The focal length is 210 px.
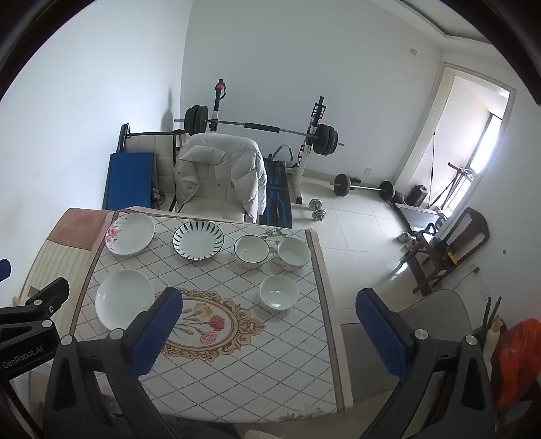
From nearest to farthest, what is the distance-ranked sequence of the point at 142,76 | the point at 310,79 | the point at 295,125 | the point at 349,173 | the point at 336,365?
the point at 336,365
the point at 142,76
the point at 310,79
the point at 295,125
the point at 349,173

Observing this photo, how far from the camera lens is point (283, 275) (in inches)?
27.11

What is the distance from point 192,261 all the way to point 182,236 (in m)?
0.115

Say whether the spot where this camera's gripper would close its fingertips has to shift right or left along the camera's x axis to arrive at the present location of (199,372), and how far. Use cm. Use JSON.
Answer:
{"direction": "left", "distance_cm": 17.8}

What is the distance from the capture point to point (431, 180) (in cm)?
252.2

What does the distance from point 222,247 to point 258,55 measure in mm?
2021

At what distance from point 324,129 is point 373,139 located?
92.9 centimetres

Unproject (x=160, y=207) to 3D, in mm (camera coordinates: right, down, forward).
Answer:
(-694, -140, 1213)

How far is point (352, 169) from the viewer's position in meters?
2.580

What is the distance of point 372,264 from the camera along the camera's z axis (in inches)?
70.19

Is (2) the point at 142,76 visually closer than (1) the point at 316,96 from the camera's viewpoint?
Yes

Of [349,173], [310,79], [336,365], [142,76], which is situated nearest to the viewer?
[336,365]

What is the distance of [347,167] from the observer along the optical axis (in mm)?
2569

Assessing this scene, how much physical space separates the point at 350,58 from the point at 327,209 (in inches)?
69.50

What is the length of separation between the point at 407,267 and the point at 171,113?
117.25 inches

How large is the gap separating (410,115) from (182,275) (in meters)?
2.972

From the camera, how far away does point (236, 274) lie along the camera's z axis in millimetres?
657

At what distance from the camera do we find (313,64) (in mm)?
1635

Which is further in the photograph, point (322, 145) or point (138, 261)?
point (322, 145)

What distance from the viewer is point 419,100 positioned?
1755mm

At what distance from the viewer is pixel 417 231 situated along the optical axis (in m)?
2.192

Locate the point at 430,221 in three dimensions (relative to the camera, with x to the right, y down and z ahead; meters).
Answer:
(2.456, -0.121, 2.473)

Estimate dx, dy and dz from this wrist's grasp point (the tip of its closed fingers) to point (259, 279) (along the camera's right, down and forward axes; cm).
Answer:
(-3.1, 12.5, 53.1)

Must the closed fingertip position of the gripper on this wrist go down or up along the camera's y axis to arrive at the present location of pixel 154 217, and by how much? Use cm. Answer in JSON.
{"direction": "up", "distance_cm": 8.5}

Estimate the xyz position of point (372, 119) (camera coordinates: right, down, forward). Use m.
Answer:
(1.257, -1.334, 2.056)

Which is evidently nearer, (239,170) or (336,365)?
(336,365)

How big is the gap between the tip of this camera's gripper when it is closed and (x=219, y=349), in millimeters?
469
